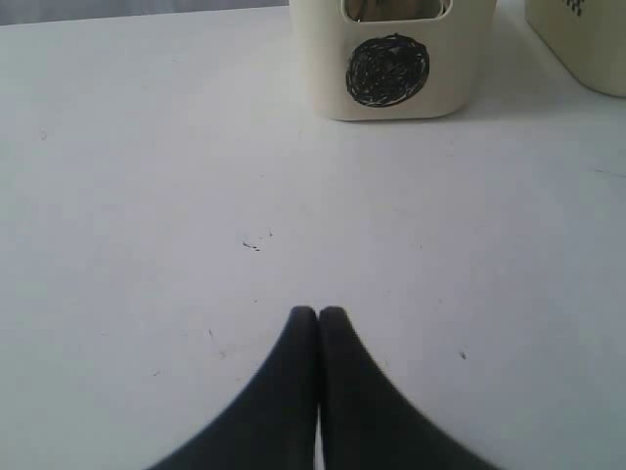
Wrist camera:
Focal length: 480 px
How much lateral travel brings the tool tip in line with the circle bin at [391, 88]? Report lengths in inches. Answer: right: 2.4 inches
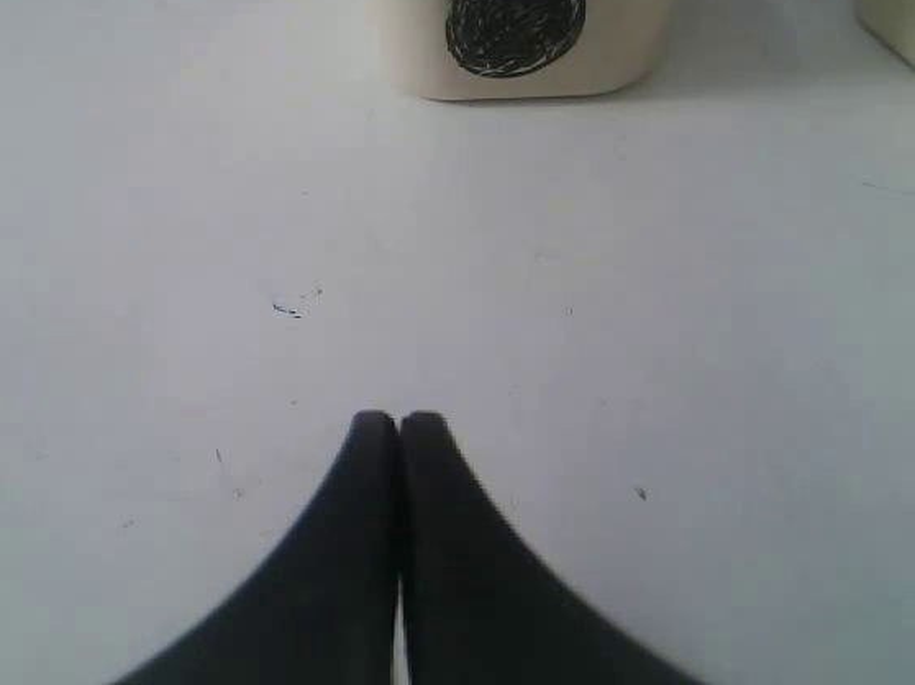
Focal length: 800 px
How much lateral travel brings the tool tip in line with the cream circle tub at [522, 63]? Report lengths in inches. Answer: right: 2.4 inches
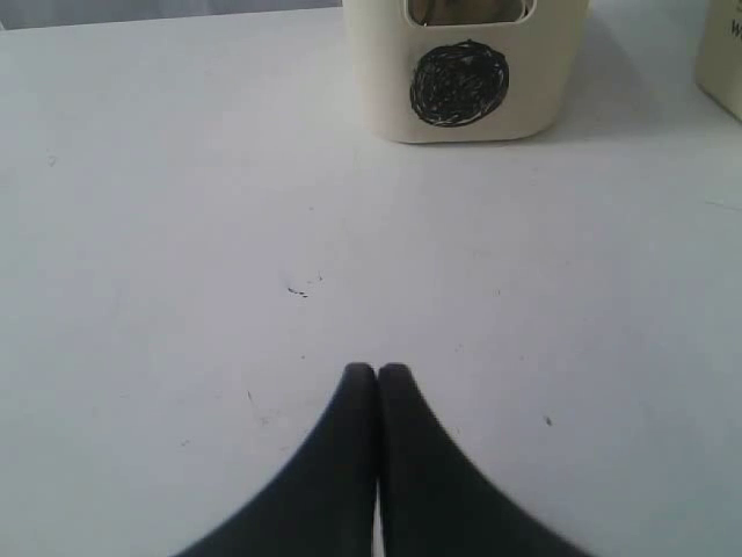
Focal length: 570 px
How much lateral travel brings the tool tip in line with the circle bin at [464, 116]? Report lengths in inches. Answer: right: 2.4 inches
